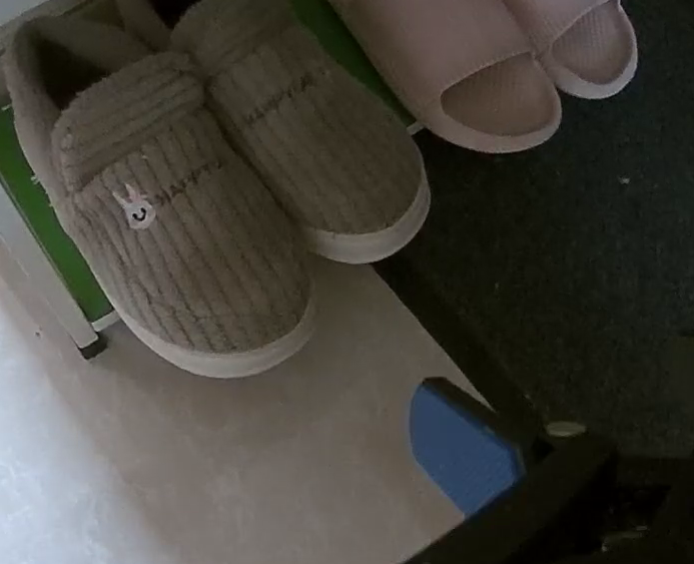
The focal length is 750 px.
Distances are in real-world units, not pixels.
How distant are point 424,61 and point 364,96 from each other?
71 mm

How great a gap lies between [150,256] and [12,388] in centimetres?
15.0

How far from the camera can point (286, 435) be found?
0.442 metres

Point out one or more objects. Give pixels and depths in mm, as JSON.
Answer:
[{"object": "dark green doormat", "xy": [691, 217], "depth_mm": 533}]

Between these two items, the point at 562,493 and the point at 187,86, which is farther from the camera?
the point at 187,86

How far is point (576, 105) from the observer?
22.49 inches

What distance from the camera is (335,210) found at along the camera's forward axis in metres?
0.421

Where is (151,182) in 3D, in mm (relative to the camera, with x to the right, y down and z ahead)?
(-100, -51, 381)

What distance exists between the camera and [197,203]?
38.4cm

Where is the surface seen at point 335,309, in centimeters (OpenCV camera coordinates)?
(-0.7, 1.7, 48.3)

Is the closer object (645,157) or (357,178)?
(357,178)

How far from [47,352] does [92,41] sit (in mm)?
199

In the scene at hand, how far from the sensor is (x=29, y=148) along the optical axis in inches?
15.98

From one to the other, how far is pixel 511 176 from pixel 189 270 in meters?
0.260

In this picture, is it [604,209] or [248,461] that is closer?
[248,461]

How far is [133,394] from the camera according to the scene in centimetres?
45.0

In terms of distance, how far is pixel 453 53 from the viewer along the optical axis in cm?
48.4

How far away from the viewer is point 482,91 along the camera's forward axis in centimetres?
50.0
